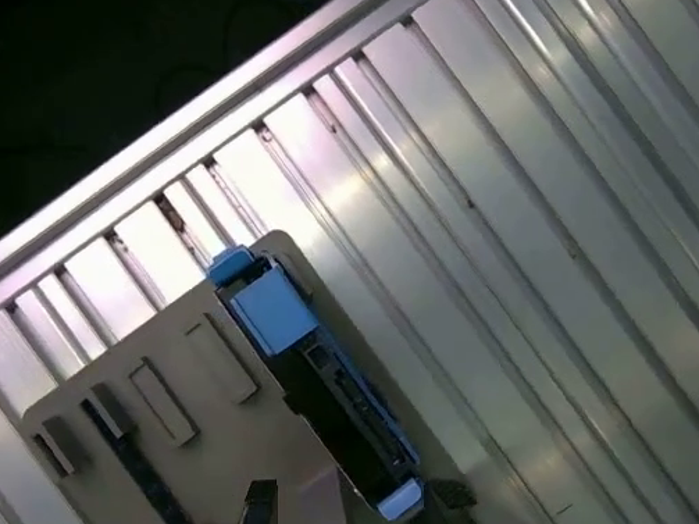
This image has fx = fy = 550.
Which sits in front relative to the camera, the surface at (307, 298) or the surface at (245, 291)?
the surface at (245, 291)

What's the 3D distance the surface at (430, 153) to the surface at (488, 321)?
roughly 0.12 metres

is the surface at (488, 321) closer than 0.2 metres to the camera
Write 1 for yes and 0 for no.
0

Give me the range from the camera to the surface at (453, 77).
roughly 0.38 metres

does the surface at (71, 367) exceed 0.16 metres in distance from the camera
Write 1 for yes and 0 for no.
1

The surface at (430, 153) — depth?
roughly 0.37 metres

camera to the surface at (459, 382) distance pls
roughly 0.36 metres

